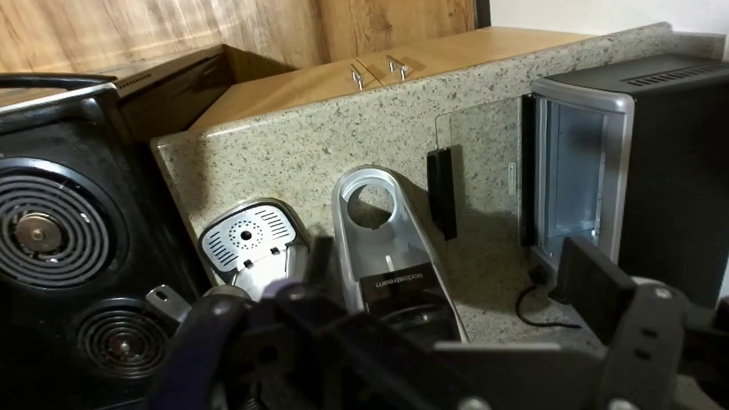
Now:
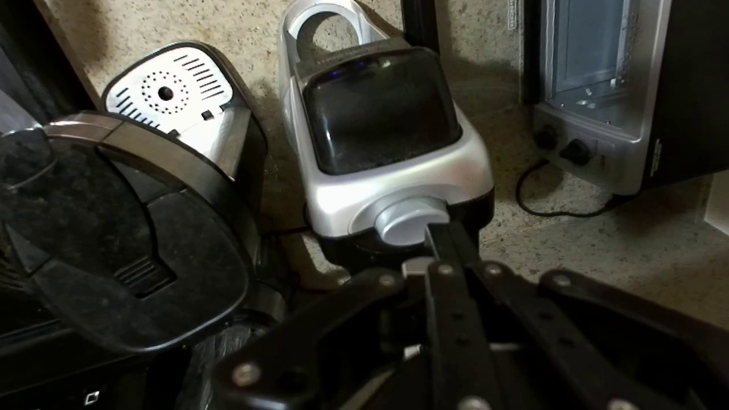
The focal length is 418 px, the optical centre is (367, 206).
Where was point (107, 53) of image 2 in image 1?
[206, 206]
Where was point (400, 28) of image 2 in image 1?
[425, 189]
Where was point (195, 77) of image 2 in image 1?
[269, 225]
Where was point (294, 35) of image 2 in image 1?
[346, 199]
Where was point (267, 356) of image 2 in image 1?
on the gripper
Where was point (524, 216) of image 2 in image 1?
[522, 325]
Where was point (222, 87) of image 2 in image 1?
[288, 231]
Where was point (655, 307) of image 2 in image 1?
on the gripper
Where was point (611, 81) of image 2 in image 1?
[592, 231]
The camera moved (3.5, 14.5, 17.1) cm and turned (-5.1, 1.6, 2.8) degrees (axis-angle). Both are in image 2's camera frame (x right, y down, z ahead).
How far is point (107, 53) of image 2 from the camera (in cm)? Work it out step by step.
Same point in image 1: (206, 206)
Lens distortion: small
Corrected for the turn = (206, 206) rotated by (5.1, -1.6, -2.8) degrees = (191, 177)
Shift in y = 177 - 53 = 124 px
Pixels from centre = 177 - 206 = -29 px
Depth = (focal length * move down - pixels from centre * move ahead) / shift = (418 * 14.5 - (-29) * 17.1) / 124 = (6061 - (-495.9)) / 124 = 6556.9 / 124 = 52.9 cm
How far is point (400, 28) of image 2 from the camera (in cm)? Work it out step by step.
Same point in image 1: (425, 189)
Lens distortion: small
Corrected for the turn = (425, 189) rotated by (5.1, -1.6, -2.8) degrees = (412, 149)
Shift in y = 149 - 28 = 121 px
Pixels from centre = 149 - 206 = -57 px
Depth = (focal length * move down - pixels from centre * move ahead) / shift = (418 * 14.5 - (-57) * 17.1) / 121 = (6061 - (-974.7)) / 121 = 7035.7 / 121 = 58.1 cm
